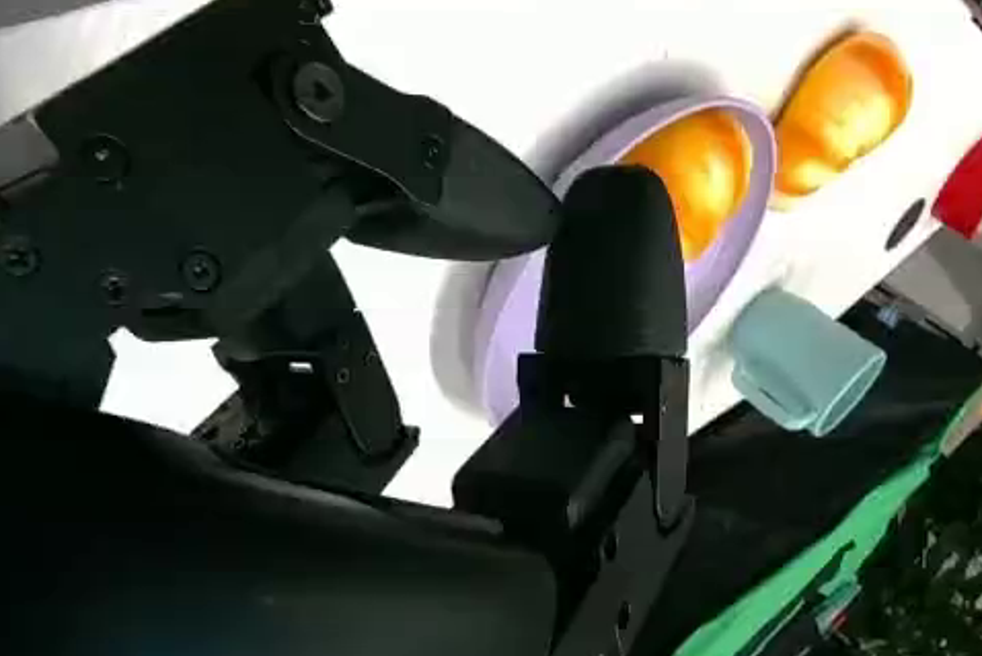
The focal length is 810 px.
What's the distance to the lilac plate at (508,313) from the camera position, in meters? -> 0.348
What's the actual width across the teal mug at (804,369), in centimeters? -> 8.2
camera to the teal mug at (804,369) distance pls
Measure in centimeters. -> 56.8
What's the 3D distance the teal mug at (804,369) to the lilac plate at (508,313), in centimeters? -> 29.2
